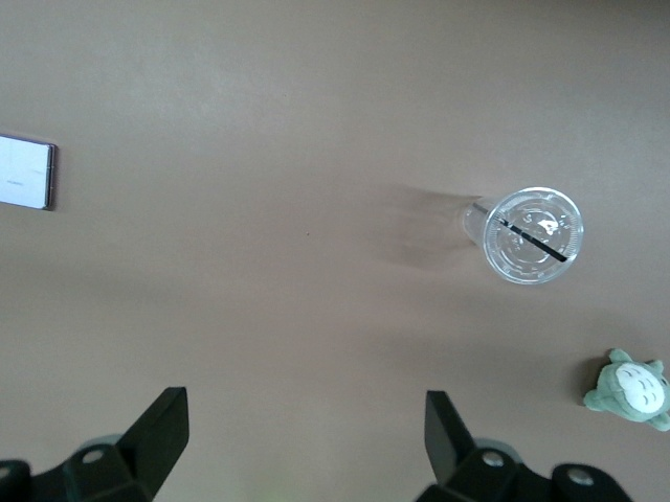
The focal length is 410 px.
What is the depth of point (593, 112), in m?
0.507
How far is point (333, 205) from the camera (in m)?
0.534
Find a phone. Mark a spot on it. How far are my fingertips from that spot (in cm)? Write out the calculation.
Where the fingertips would meet: at (310, 400), depth ≈ 16.4 cm
Phone: at (24, 170), depth ≈ 51.8 cm
Forward = object depth - fingertip depth = 51.8 - 16.4 = 35.4 cm
Right of the fingertips ≈ -39.3 cm
Down from the fingertips ≈ -16.5 cm
Total distance = sqrt(forward^2 + right^2 + down^2) = sqrt(35.4^2 + (-39.3)^2 + (-16.5)^2) = 55.4 cm
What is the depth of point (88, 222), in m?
0.543
